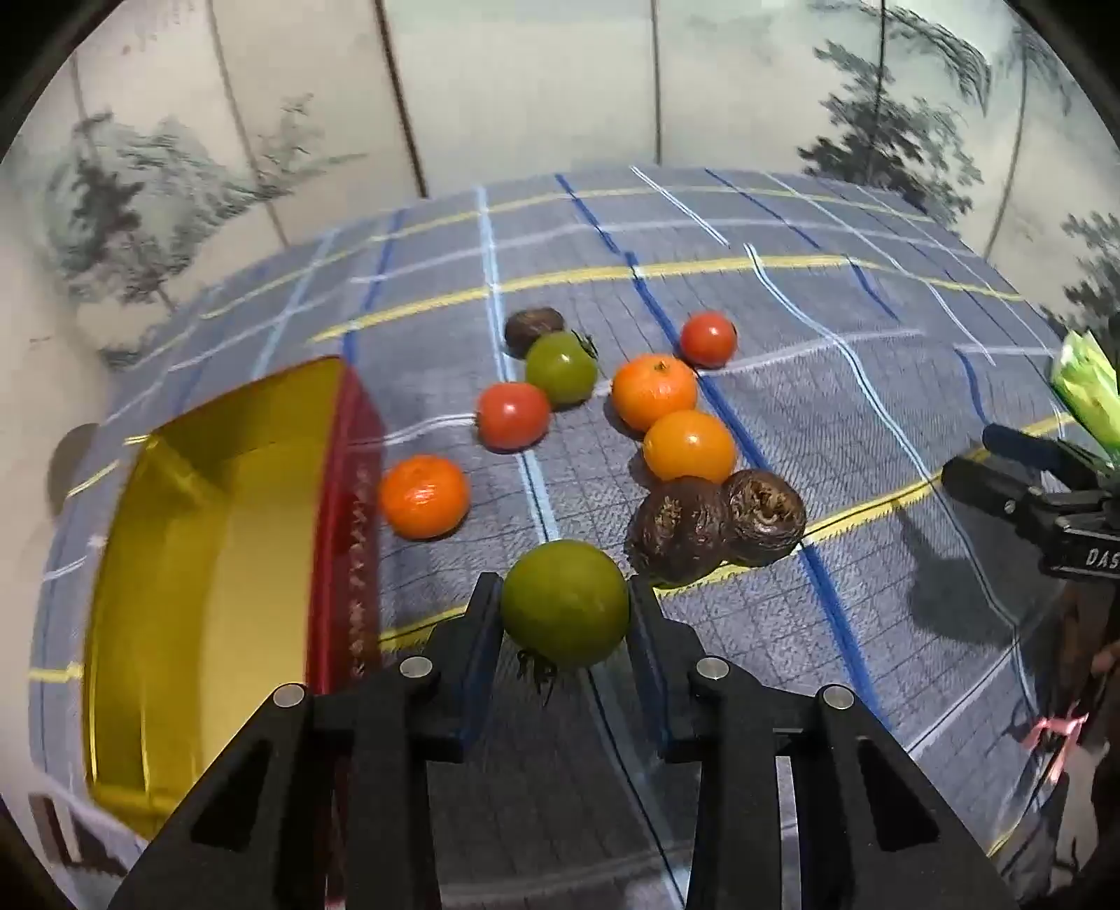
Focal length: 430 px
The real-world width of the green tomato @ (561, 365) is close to 1.4 inches.
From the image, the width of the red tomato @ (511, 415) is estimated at 1.3 inches.
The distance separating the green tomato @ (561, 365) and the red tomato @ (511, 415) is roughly 1.4 inches.
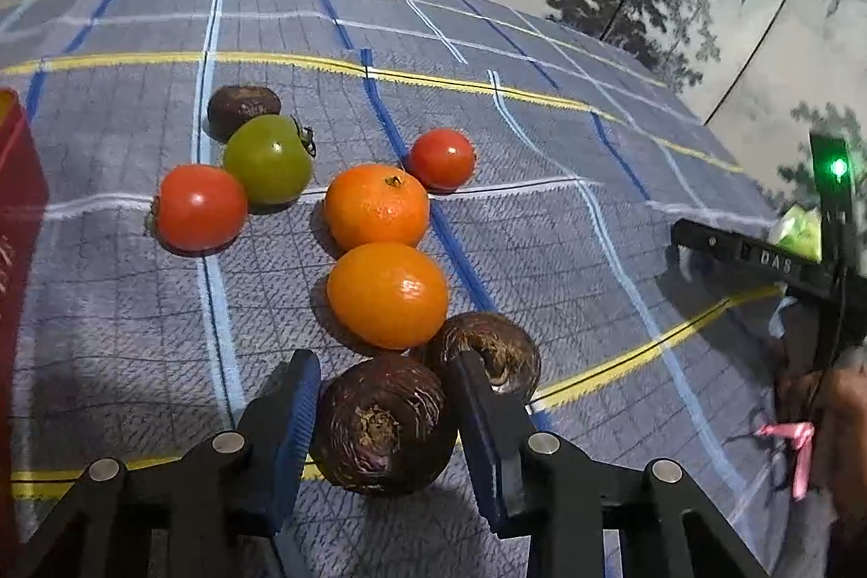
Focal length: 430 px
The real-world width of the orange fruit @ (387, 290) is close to 1.5 inches.
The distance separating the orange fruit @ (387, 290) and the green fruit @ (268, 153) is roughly 2.8 inches.
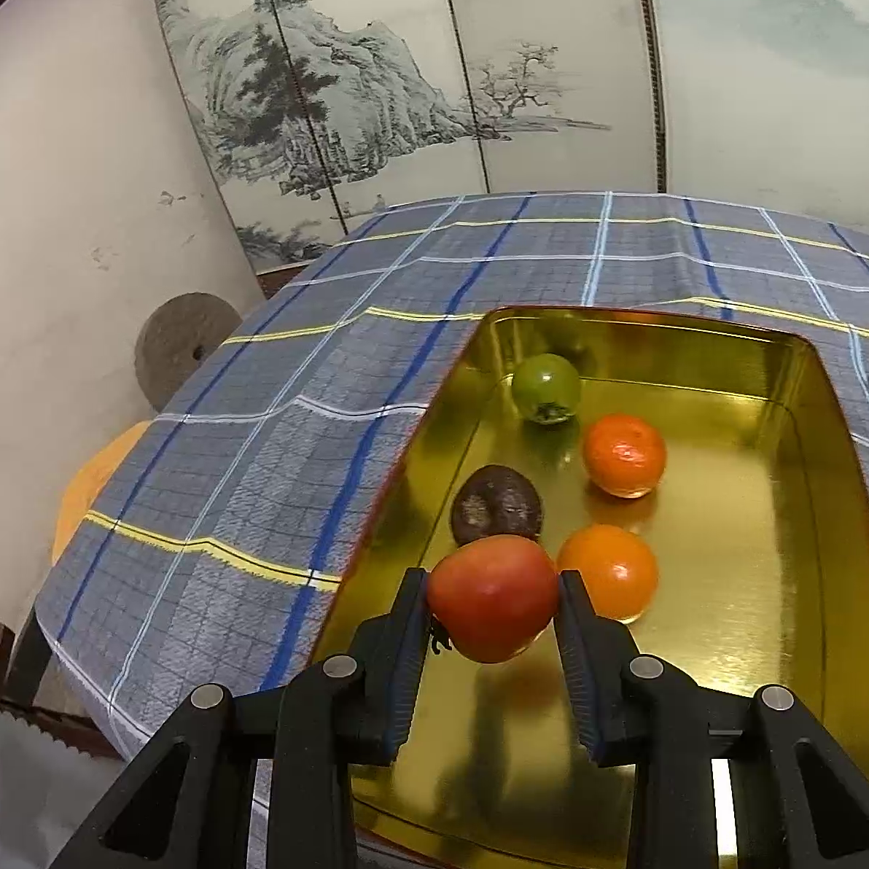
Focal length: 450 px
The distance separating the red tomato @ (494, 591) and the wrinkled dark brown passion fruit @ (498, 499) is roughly 3.0 inches.
